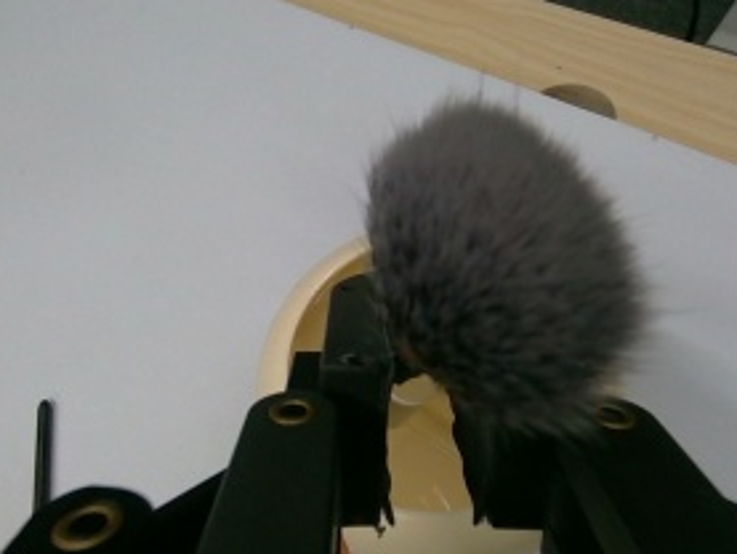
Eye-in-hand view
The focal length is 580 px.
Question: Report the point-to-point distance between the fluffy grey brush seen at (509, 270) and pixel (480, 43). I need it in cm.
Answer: Approximately 35.8 cm

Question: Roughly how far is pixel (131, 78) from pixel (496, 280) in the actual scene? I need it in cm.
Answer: Approximately 39.0 cm

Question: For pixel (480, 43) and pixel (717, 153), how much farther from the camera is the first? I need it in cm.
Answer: Approximately 6.7 cm

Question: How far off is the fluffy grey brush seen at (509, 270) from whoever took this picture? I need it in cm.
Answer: Approximately 6.4 cm

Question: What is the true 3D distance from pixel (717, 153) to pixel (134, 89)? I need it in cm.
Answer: Approximately 35.5 cm

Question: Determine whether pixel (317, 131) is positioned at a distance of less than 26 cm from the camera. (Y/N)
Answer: N

